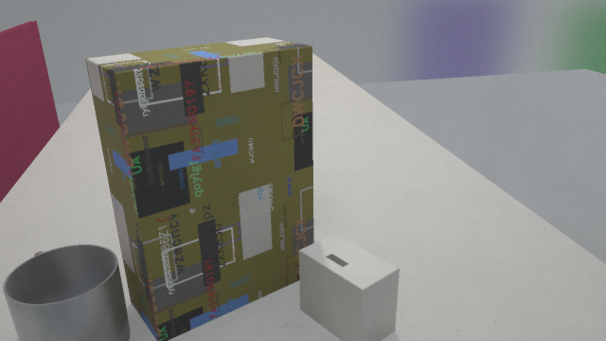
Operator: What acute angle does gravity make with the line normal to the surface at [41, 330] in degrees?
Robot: 90 degrees
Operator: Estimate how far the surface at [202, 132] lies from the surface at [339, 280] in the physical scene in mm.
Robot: 156 mm
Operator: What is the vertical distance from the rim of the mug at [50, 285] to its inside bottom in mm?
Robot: 69 mm
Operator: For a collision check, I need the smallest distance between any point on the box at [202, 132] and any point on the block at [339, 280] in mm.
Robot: 32 mm
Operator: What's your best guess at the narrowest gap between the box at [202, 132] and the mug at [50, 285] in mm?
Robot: 11 mm
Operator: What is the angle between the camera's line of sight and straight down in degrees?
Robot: 67 degrees
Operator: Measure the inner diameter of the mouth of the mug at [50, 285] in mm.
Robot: 77 mm
